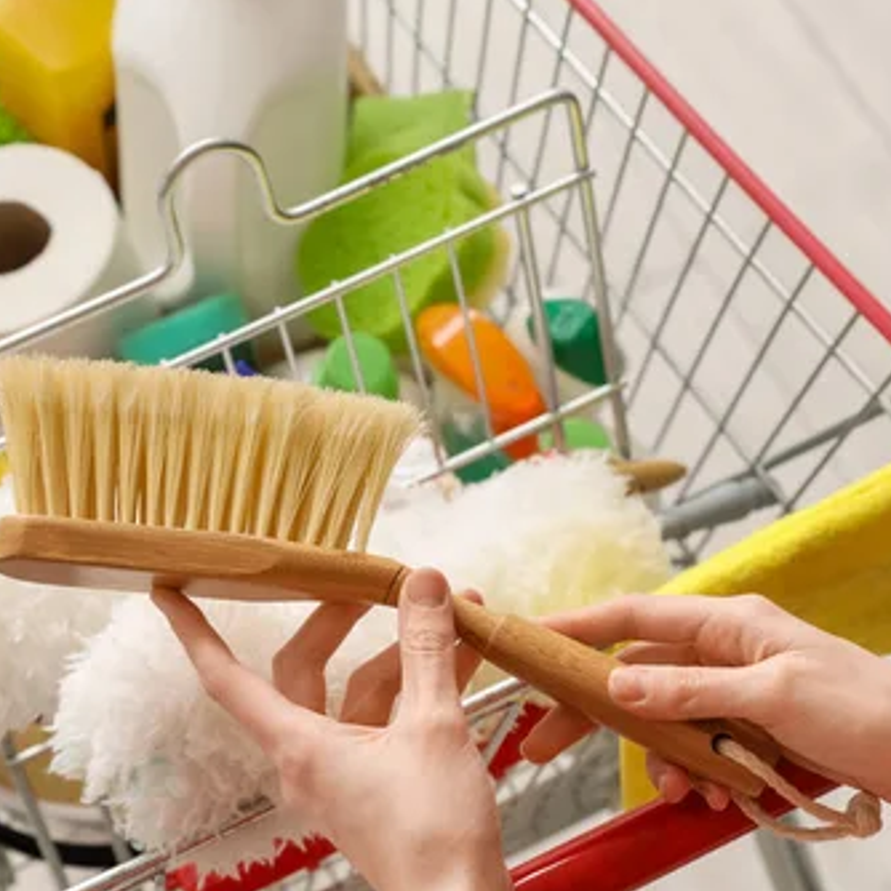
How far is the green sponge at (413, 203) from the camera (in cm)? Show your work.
Opposite edges: (400, 96), (400, 351)
True size ≈ 14.8 cm
Size in pixels = 351 - 96 = 255 px
Focal length ≈ 1500 px
Distance = focal length × true size / size in pixels = 1500 × 14.8 / 255 = 87.1 cm
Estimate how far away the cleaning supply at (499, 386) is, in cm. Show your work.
Opposite edges: (419, 312), (538, 449)
True size ≈ 10.1 cm
Size in pixels = √((538 - 419)² + (449 - 312)²) = 181 px
Distance = focal length × true size / size in pixels = 1500 × 10.1 / 181 = 83.7 cm
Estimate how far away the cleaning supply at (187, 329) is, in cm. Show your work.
Opposite edges: (118, 345), (255, 358)
True size ≈ 7.7 cm
Size in pixels = √((255 - 118)² + (358 - 345)²) = 138 px
Distance = focal length × true size / size in pixels = 1500 × 7.7 / 138 = 83.7 cm
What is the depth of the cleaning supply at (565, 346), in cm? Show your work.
Opposite edges: (543, 297), (603, 386)
True size ≈ 6.2 cm
Size in pixels = √((603 - 543)² + (386 - 297)²) = 107 px
Distance = focal length × true size / size in pixels = 1500 × 6.2 / 107 = 86.9 cm
